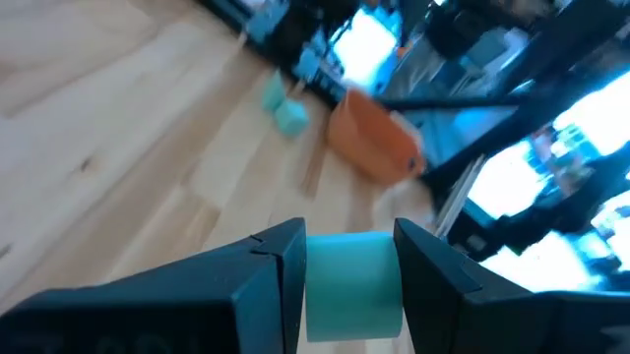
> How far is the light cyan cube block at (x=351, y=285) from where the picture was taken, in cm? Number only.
9.6
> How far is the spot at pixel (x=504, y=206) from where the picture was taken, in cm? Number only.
70.9
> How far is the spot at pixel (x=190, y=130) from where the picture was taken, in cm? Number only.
31.0
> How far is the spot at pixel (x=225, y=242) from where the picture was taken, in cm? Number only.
26.7
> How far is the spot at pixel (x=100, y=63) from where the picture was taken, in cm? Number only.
28.7
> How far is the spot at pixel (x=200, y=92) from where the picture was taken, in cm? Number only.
35.0
